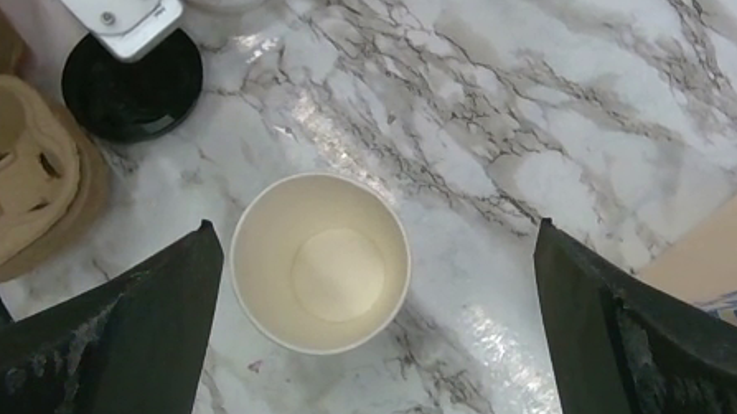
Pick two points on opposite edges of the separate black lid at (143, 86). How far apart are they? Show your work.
True size ~ 9.0 cm
Edge pixels: (63, 91), (202, 84)
Size in pixels = sqrt((202 - 63)**2 + (91 - 84)**2) = 139 px
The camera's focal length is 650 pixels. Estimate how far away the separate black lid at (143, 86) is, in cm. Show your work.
Distance from the camera = focal length * true size / size in pixels = 650 * 9.0 / 139 = 42.1 cm
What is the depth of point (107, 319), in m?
0.10
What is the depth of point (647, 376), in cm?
8.3
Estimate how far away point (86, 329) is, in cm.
9.0
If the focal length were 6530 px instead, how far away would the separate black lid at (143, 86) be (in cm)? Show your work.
Distance from the camera = focal length * true size / size in pixels = 6530 * 9.0 / 139 = 422.8 cm
